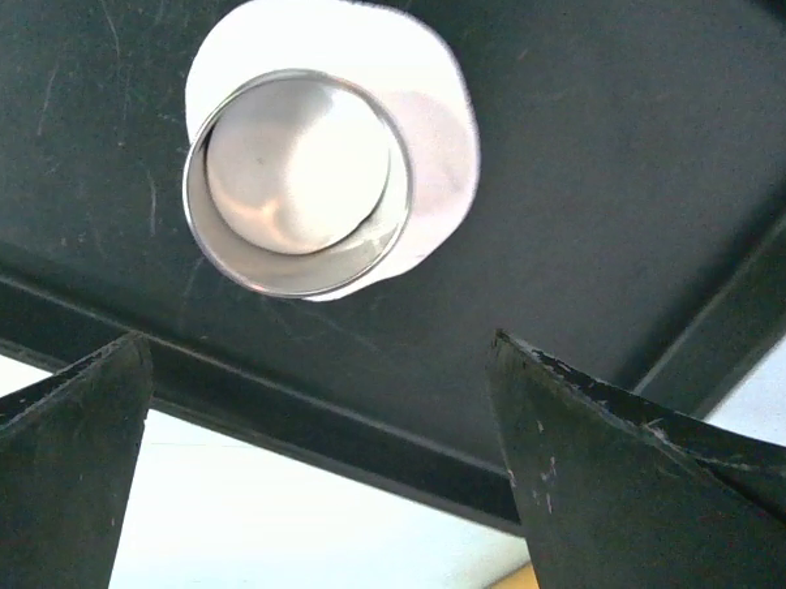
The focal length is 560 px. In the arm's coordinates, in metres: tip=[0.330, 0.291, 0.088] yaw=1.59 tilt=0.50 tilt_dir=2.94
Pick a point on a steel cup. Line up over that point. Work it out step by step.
Steel cup: at (297, 181)
Where the gripper would land: (299, 261)
Gap right in the image ≈ 0.001 m
Gap up in the image ≈ 0.028 m
Image right, in the arm's axes = (cos(yaw), sin(yaw)) = (cos(1.59), sin(1.59)) = (-0.019, 1.000)
Image up, in the arm's axes = (-sin(yaw), cos(yaw)) = (-1.000, -0.019)
Move = gap right × image right + gap up × image up = 0.001 × (-0.019, 1.000) + 0.028 × (-1.000, -0.019) = (-0.028, 0.000) m
New position = tip + move = (0.330, 0.291) + (-0.028, 0.000) = (0.302, 0.291) m
Length of the move = √((-0.028)² + 0.000²) = 0.028 m
Lined up already (within 0.02 m)? 0.028 ≥ 0.02, so no
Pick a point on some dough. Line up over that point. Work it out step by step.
Dough: at (426, 80)
Where the gripper would land: (299, 261)
Gap right in the image ≈ 0.045 m
Gap up in the image ≈ 0.062 m
Image right, in the arm's axes = (cos(yaw), sin(yaw)) = (cos(1.59), sin(1.59)) = (-0.019, 1.000)
Image up, in the arm's axes = (-sin(yaw), cos(yaw)) = (-1.000, -0.019)
Move = gap right × image right + gap up × image up = 0.045 × (-0.019, 1.000) + 0.062 × (-1.000, -0.019) = (-0.063, 0.044) m
New position = tip + move = (0.330, 0.291) + (-0.063, 0.044) = (0.267, 0.335) m
Length of the move = √((-0.063)² + 0.044²) = 0.077 m
Lined up already (within 0.02 m)? 0.077 ≥ 0.02, so no
